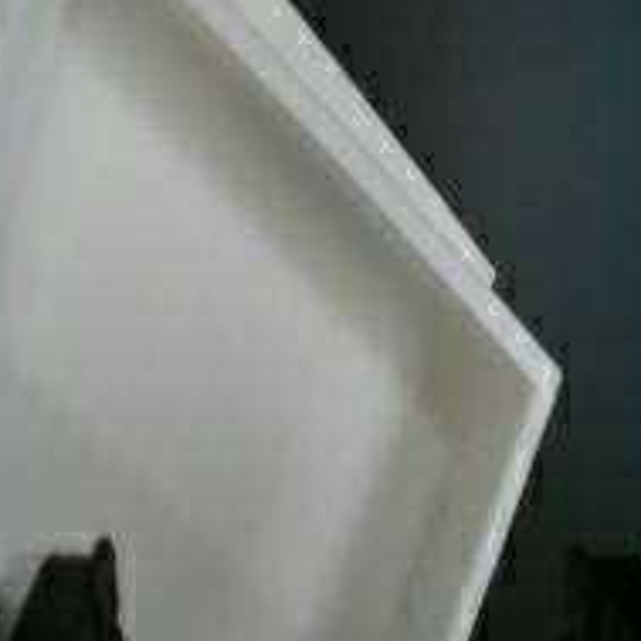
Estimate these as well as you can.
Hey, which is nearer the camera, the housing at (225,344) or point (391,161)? housing at (225,344)
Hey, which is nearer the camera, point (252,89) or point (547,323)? point (252,89)
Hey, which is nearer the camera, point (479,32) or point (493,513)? point (493,513)
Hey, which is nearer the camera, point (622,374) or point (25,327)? point (25,327)
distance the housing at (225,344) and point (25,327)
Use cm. 6
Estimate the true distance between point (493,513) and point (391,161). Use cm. 10
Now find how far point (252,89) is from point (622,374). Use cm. 19
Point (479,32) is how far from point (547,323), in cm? 8
